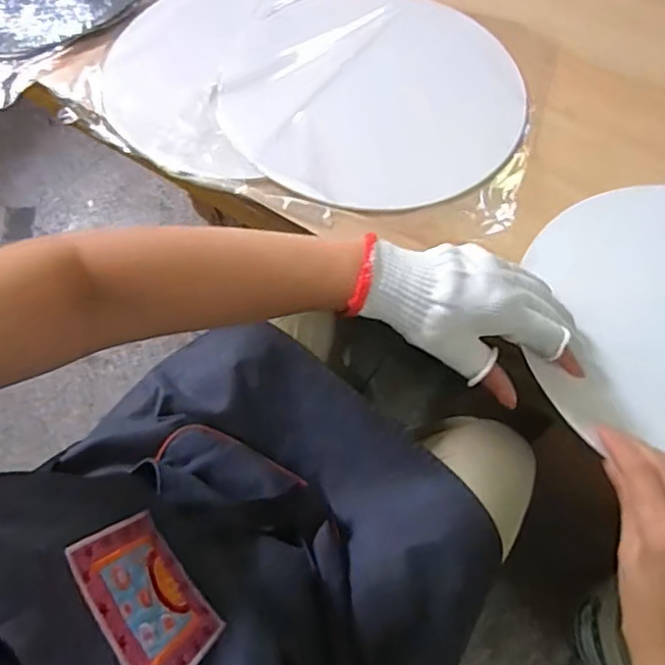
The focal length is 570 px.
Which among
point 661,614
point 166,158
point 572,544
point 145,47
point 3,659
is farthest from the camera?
point 572,544

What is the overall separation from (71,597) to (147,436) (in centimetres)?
29.4

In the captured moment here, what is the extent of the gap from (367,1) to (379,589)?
58.9 cm

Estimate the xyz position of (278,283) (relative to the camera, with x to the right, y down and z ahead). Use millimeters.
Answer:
(-36, -35, 398)

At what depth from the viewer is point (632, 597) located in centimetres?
34.3

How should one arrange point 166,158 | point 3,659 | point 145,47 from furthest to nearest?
point 145,47 > point 166,158 > point 3,659

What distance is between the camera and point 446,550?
53.4cm

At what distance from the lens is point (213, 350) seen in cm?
62.9

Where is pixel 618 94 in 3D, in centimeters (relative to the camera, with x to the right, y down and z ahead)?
(29.2, -24.3, 54.7)

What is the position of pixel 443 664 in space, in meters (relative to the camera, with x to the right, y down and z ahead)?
(0.099, 0.291, 0.530)

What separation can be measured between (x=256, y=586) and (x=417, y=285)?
0.811ft

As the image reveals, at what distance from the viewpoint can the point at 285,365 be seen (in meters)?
0.615

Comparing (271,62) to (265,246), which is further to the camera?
(271,62)

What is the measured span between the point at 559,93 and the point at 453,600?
0.500 m

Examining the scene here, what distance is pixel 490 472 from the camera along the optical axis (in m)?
0.569

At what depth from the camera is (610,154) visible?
0.521 m

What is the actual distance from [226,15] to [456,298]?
17.09 inches

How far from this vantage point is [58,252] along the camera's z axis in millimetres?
356

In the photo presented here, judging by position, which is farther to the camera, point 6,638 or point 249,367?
point 249,367

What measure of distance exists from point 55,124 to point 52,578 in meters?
1.696

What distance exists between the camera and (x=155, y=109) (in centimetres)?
55.1

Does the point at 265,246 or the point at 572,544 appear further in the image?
the point at 572,544

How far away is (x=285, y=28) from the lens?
1.926ft
